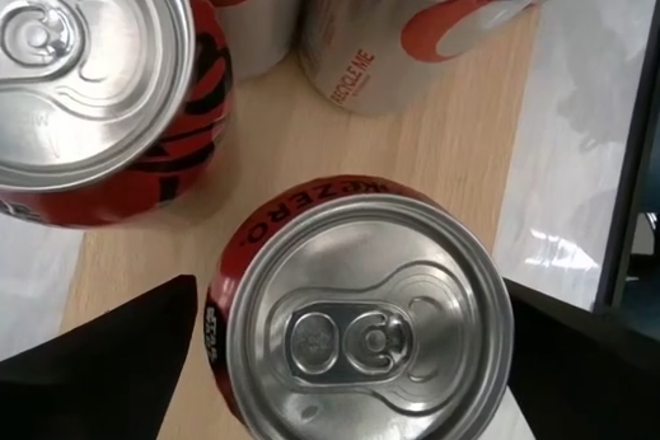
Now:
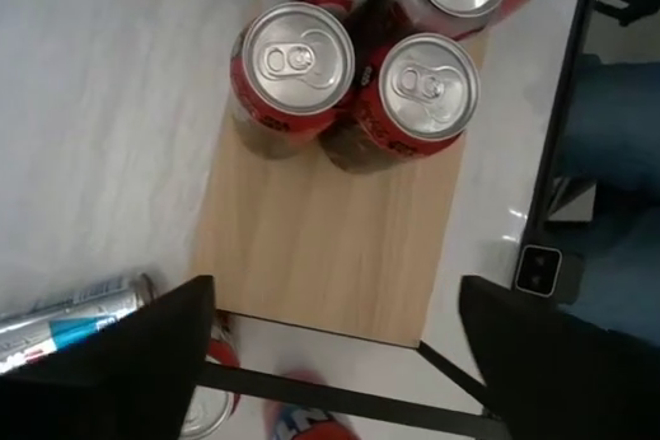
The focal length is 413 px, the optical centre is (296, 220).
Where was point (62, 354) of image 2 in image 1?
on the gripper
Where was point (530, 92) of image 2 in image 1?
[594, 103]
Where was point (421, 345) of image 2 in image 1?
out of view
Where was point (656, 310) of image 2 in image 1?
out of view
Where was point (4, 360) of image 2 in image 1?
out of view
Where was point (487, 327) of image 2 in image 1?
on the gripper
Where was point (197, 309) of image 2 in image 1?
on the gripper
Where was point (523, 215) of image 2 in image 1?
[588, 285]
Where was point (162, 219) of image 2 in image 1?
[35, 304]
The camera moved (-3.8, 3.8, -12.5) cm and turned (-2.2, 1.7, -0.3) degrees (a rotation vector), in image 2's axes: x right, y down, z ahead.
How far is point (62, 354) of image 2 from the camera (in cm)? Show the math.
In image 1: it moves with the camera, so can't triangulate
Estimated depth ≈ 6.4 cm
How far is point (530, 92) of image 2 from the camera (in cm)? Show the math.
In image 1: (594, 103)
Lens distortion: small
Without the rotation = (594, 103) rotated by (2.2, -1.7, 0.3) degrees = (580, 90)
Parallax in x = 580 − 530 = 50 px
Pixels from centre = 580 − 296 = 284 px
Depth = (focal length × move right − pixels from centre × move ahead) / parallax = (413 × (-3.8) − 284 × (-12.5)) / 50 = (-1569.4 − (-3550)) / 50 = 1980.6 / 50 = 39.6 cm
